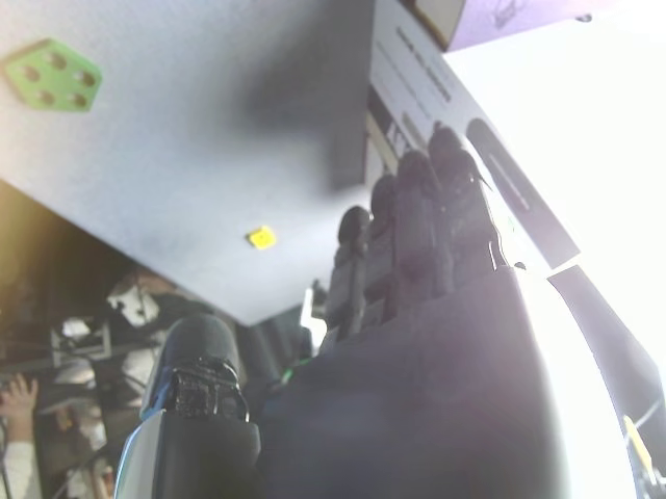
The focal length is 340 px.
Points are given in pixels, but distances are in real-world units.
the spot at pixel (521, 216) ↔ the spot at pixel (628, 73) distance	6.0 inches
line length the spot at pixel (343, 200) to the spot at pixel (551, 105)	10.6 inches
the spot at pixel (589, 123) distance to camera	8.0 inches
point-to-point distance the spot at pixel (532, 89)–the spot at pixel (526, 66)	0.8 inches
